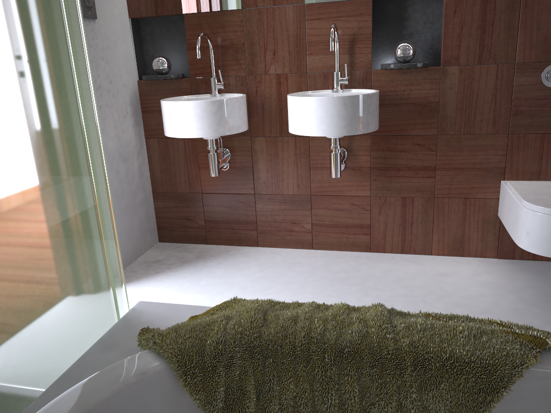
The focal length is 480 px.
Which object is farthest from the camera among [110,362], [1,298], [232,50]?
[232,50]

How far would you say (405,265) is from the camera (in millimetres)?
2406

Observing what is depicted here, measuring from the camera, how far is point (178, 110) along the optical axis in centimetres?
217

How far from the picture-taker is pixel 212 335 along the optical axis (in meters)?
0.94

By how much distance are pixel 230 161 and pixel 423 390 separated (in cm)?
192

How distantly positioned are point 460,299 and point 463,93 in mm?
951

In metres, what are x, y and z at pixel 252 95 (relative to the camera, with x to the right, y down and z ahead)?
(-0.12, -0.57, 2.48)

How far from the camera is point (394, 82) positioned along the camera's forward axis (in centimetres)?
229

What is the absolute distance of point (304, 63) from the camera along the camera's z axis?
7.76ft

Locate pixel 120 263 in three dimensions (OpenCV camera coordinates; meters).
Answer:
(-0.38, 0.14, 1.17)

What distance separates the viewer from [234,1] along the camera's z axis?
2355 millimetres

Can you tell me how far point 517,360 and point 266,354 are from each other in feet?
1.48

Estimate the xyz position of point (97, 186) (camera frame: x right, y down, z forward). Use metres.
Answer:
(-0.40, -0.04, 1.07)

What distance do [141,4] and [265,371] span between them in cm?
218

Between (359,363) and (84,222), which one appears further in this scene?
(84,222)

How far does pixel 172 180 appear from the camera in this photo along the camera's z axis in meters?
2.74

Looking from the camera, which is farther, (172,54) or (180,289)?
(172,54)

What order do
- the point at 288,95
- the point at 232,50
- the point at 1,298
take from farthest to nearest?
1. the point at 232,50
2. the point at 288,95
3. the point at 1,298

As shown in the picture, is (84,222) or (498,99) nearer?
(84,222)

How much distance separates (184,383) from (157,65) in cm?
198

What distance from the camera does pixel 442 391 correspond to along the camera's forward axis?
0.85m

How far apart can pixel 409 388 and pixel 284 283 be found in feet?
4.70

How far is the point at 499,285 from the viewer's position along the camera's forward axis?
84.8 inches
